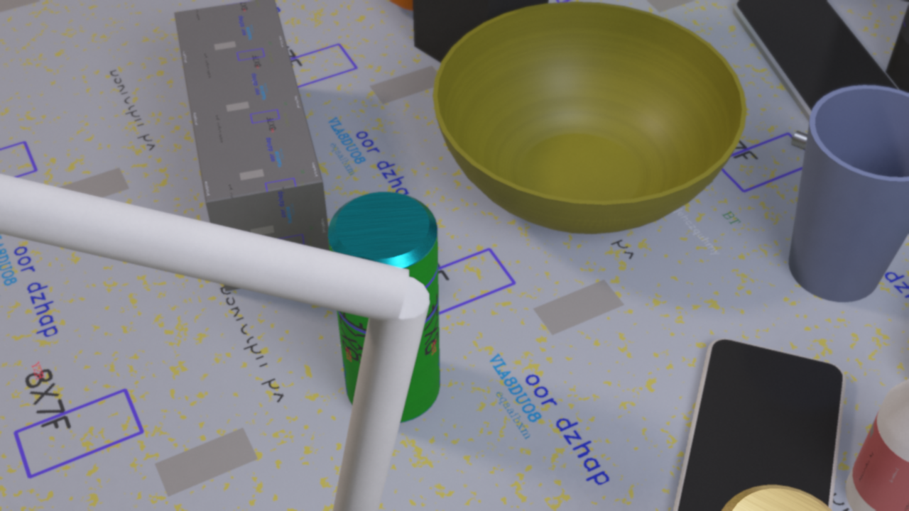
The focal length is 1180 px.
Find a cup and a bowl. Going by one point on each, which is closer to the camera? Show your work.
Cup: at (850, 200), depth ≈ 63.6 cm
Bowl: at (588, 114), depth ≈ 80.8 cm
Comparison: 63.6 < 80.8
Closer to the camera: cup
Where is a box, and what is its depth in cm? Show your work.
Pixel: (251, 124)
Opposite edges: (195, 140), (307, 122)
Apparent size = √((307 - 195)² + (140 - 122)²) = 113 px
Actual size ≈ 6.6 cm
Depth = focal length × actual size / apparent size = 1180 × 6.6 / 113 = 68.9 cm
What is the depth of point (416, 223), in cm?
56.5
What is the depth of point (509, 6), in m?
0.80
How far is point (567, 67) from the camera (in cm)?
80.8
